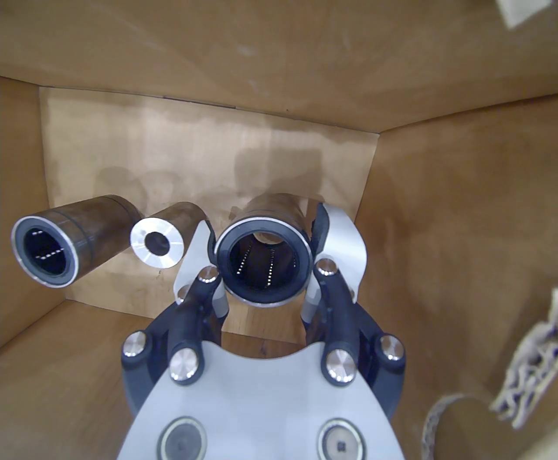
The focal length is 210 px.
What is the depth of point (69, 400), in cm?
13.2
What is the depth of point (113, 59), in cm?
8.8
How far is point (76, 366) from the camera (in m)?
0.157
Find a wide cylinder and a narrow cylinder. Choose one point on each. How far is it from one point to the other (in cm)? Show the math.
Wide cylinder: pixel (45, 245), depth ≈ 13.8 cm
Narrow cylinder: pixel (157, 241), depth ≈ 14.6 cm
Difference across the image ≈ 7.9 cm
Depth difference = 14.6 − 13.8 = 0.8 cm
Straight-line distance = √(difference across the image² + depth difference²) = √(7.9² + 0.8²) = 7.9 cm
